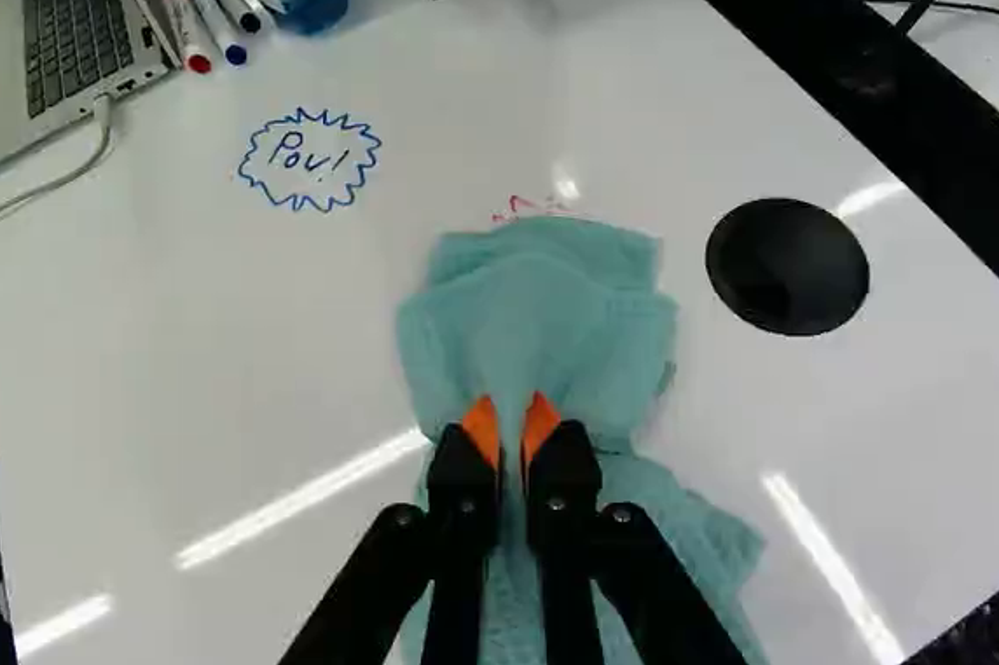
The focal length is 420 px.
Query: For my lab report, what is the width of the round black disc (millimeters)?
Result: 92 millimeters.
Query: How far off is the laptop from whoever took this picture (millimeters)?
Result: 369 millimeters.
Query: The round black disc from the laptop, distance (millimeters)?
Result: 632 millimeters.
